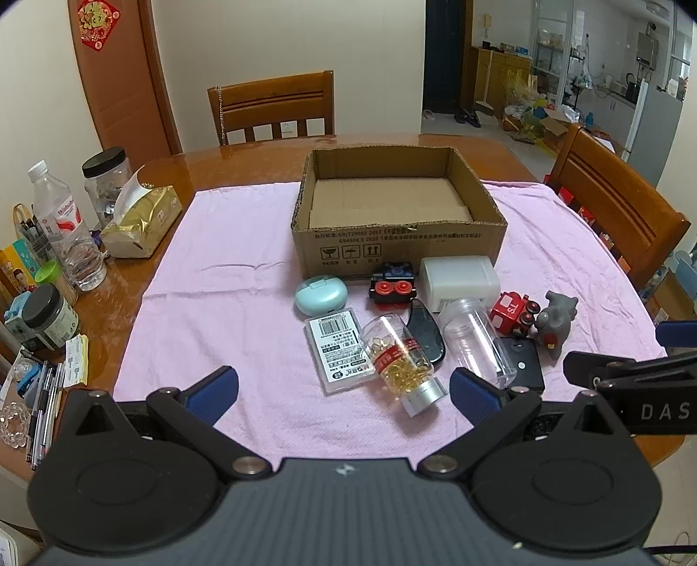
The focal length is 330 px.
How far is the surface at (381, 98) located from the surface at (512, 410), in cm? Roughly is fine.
232 centimeters
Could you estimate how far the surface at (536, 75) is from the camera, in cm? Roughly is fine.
282 centimeters
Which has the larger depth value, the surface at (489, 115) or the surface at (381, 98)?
the surface at (489, 115)
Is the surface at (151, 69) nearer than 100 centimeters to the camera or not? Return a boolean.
false
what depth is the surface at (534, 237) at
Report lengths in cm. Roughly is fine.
45 centimeters
